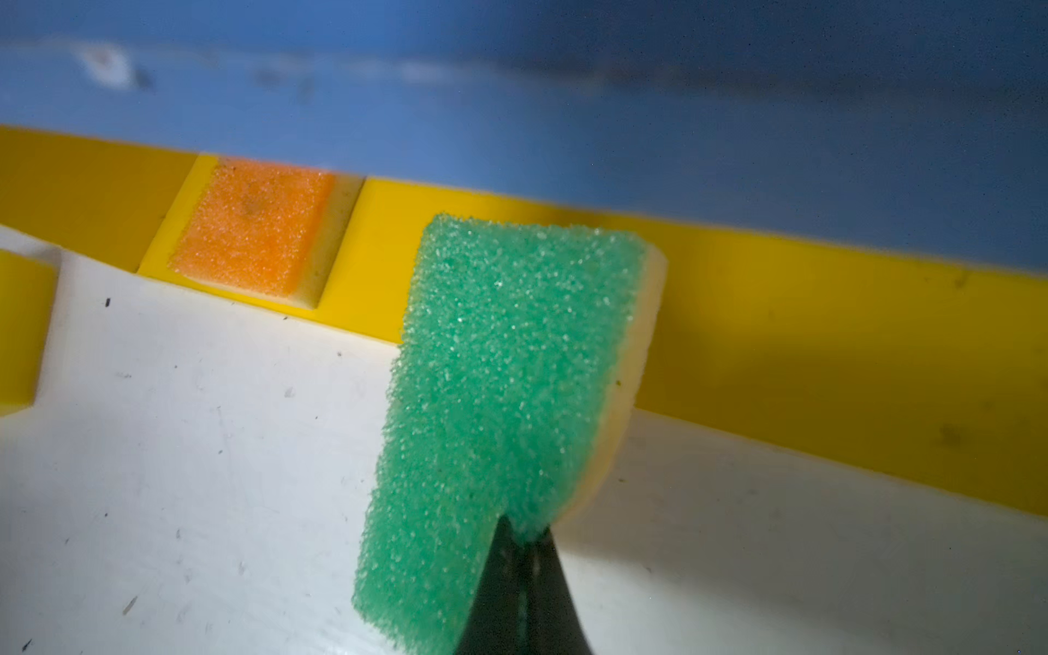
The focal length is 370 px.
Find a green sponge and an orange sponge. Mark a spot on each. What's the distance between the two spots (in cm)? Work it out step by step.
Green sponge: at (533, 305), depth ≈ 9.6 cm
Orange sponge: at (263, 233), depth ≈ 16.8 cm
Gap in the image plane ≈ 12.6 cm
Depth gap = 16.8 - 9.6 = 7.2 cm
Total distance = √(gap in the image plane² + depth gap²) = √(12.6² + 7.2²) = 14.5 cm
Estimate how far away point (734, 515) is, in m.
0.135
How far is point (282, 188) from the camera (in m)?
0.173
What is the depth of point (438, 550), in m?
0.099
